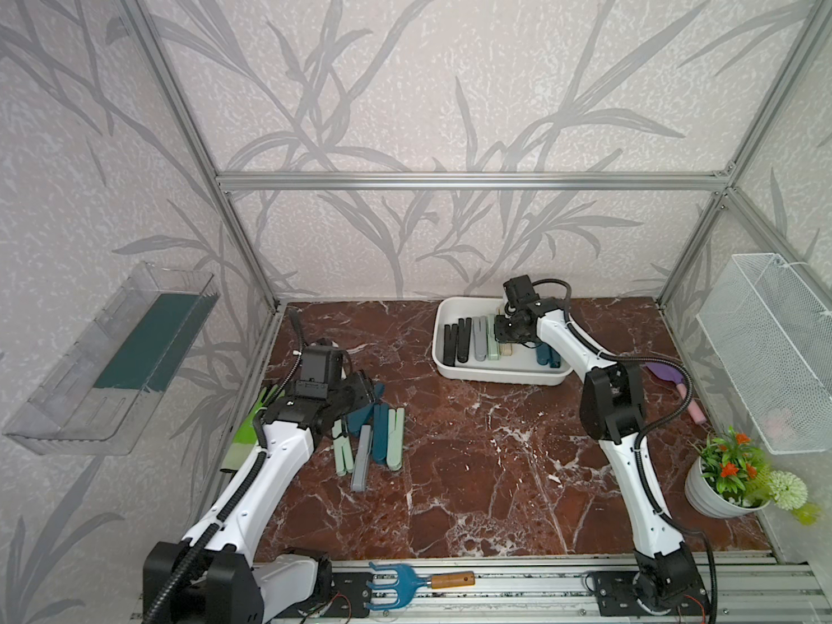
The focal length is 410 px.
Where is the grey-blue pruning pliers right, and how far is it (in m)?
(480, 326), 1.137 m
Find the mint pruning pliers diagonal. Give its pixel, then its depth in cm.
(493, 349), 107.8 cm
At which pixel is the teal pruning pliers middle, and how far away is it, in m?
(381, 411), 0.969 m
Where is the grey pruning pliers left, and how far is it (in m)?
(359, 478), 0.865 m
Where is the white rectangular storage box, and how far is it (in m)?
(466, 347), 1.085 m
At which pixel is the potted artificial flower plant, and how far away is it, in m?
(729, 477), 0.741 m
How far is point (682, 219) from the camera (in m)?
1.071
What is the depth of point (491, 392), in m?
1.029
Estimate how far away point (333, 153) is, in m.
0.934
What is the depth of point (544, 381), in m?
1.024
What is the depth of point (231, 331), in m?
1.067
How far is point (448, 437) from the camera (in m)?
0.954
